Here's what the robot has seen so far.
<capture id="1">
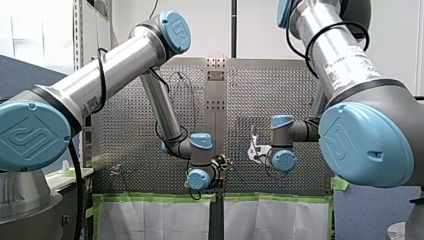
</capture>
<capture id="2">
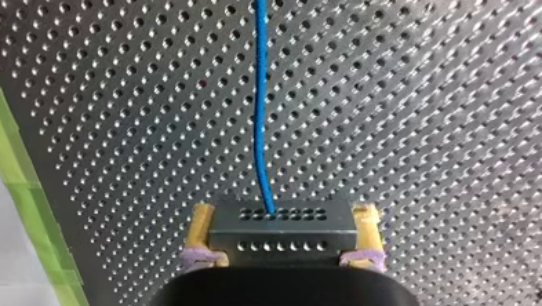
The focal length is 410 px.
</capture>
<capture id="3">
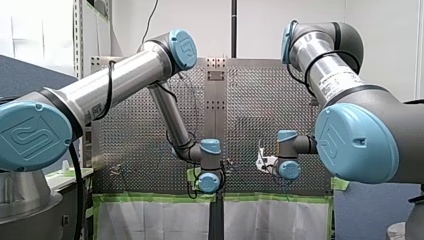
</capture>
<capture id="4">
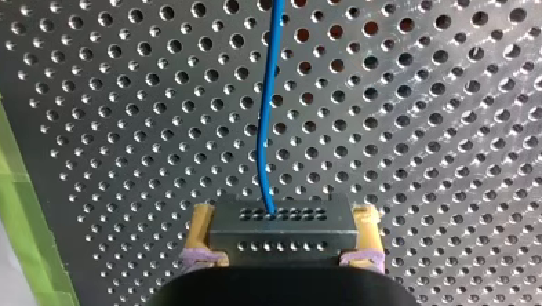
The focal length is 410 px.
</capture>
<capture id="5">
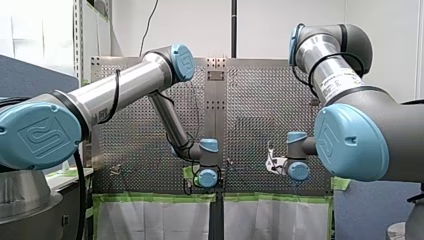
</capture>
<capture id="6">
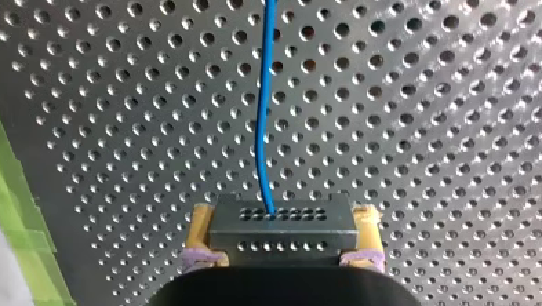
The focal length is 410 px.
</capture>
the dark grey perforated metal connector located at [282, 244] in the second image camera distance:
0.111m
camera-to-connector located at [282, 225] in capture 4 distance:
0.110m
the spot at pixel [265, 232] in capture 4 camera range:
0.108m
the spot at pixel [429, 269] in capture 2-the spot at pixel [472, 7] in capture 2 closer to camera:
the spot at pixel [472, 7] in capture 2
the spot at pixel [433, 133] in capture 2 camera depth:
0.385m
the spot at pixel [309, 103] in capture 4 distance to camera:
0.271m
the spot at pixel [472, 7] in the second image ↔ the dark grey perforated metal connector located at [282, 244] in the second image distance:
0.305m
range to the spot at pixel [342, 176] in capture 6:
0.295m
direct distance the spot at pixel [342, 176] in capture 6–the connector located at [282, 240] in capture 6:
0.193m
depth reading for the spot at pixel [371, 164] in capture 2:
0.405m
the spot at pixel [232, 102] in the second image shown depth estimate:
0.386m
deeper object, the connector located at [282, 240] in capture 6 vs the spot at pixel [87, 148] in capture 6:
the spot at pixel [87, 148] in capture 6
